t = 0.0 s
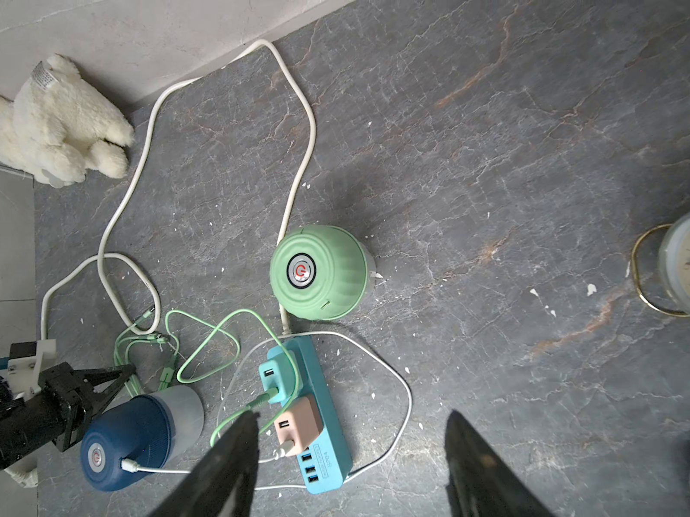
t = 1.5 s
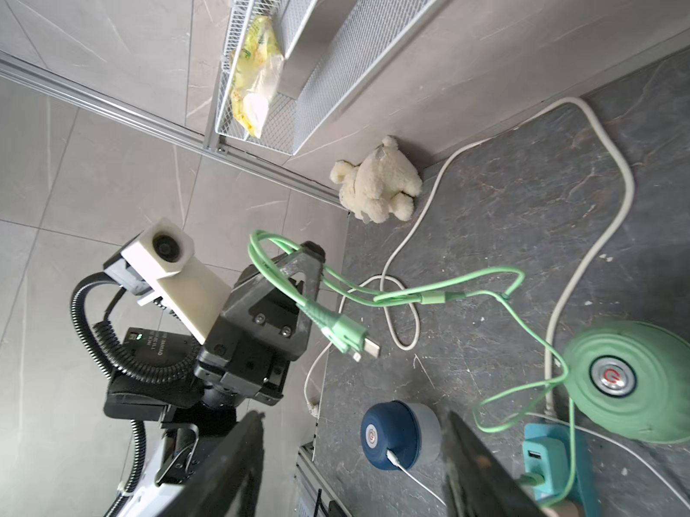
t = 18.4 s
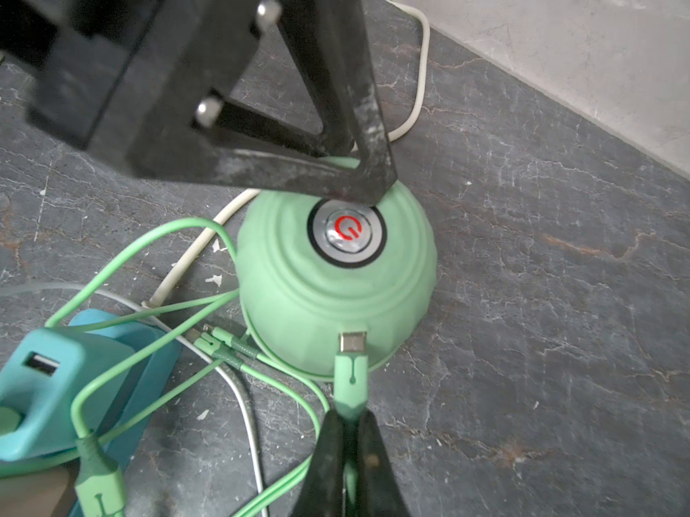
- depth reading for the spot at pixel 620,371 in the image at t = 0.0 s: 25 centimeters.
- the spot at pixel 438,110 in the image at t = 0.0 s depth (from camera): 33 centimeters.
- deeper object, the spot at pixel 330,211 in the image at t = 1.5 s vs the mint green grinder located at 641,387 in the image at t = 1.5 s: The spot at pixel 330,211 in the image at t = 1.5 s.
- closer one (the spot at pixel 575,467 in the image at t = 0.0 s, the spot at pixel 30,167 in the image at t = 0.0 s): The spot at pixel 575,467 in the image at t = 0.0 s.
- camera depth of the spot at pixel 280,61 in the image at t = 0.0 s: 40 centimeters.
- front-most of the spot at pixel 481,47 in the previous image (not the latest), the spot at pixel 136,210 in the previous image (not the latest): The spot at pixel 481,47 in the previous image (not the latest).
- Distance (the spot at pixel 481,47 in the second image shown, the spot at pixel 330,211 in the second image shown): 65 centimeters.
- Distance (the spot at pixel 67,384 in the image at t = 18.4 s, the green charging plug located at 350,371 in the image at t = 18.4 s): 11 centimeters.
